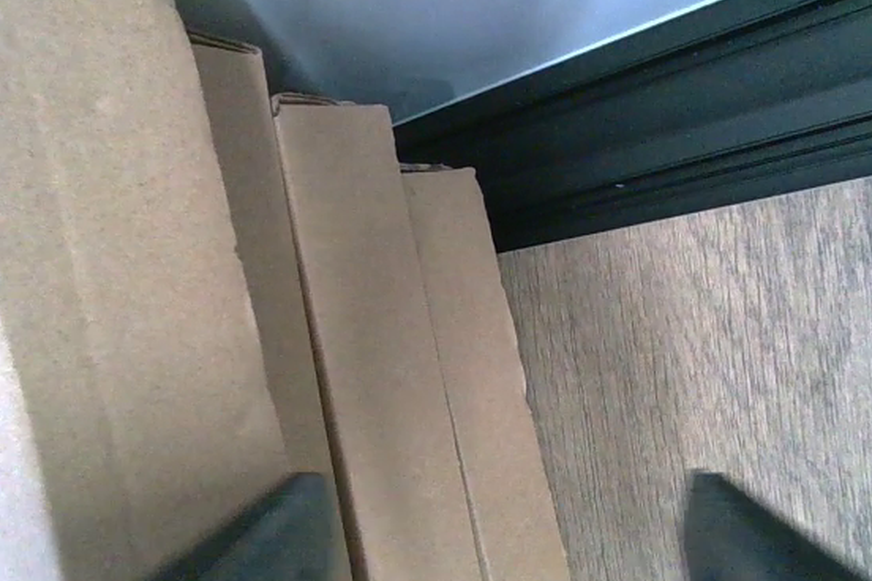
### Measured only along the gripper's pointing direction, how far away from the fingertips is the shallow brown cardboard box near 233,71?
59 millimeters

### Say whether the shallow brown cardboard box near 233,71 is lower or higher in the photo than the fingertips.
Higher

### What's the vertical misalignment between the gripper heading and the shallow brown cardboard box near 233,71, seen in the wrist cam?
Up: 59 millimeters

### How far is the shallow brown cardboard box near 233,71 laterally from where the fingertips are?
Left: 56 millimeters

